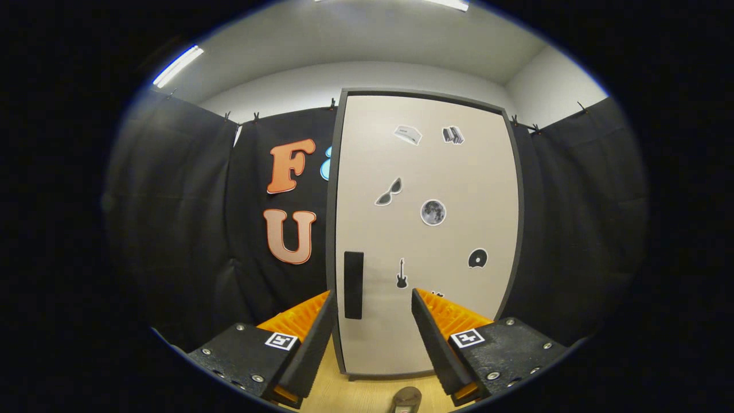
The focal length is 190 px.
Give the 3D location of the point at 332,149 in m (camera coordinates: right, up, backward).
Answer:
(-0.066, 0.122, -0.289)

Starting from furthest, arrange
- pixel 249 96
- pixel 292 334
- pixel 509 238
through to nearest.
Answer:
pixel 249 96
pixel 509 238
pixel 292 334

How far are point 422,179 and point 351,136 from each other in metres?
0.143

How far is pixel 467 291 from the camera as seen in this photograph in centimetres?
27.5

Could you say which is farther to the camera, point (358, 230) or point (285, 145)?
point (285, 145)

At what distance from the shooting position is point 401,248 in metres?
0.282

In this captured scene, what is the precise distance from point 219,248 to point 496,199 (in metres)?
1.184

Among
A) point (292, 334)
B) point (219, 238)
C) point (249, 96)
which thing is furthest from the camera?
point (249, 96)

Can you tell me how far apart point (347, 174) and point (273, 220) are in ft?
2.296

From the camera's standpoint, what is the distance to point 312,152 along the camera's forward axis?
824 mm

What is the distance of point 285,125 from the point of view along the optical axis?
2.821ft

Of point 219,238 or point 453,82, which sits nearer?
point 219,238

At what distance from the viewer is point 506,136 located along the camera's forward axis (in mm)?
275

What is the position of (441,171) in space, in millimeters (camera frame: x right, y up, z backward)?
(111, 79, -281)

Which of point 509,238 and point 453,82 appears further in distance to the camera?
point 453,82

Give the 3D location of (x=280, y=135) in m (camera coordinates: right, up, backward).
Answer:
(-0.500, 0.496, -0.856)

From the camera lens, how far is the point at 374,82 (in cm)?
113.3

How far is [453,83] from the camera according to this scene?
114.5 cm

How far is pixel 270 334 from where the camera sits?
62 mm

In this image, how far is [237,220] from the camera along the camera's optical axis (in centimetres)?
84.0

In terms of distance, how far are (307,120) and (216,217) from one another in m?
0.793

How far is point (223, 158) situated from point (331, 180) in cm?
103.0

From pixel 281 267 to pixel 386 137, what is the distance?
83.8 cm
